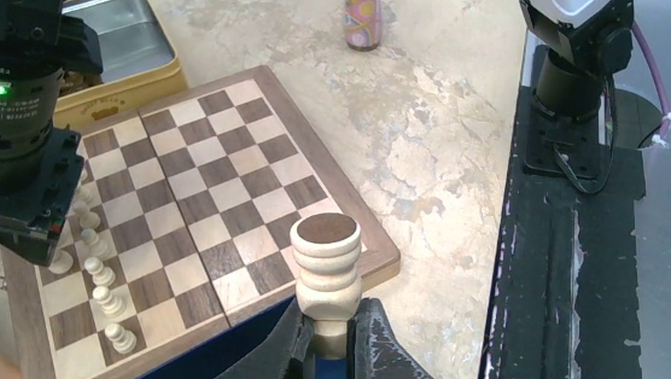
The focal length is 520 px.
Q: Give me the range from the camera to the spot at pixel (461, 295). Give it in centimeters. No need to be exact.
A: 41 cm
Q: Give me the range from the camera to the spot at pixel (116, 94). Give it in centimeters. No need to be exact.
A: 53 cm
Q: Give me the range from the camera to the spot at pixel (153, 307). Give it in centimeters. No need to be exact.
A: 40 cm
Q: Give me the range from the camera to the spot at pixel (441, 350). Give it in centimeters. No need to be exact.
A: 38 cm
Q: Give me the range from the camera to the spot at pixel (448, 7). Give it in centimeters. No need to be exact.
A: 68 cm
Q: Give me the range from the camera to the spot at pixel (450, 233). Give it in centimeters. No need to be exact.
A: 45 cm
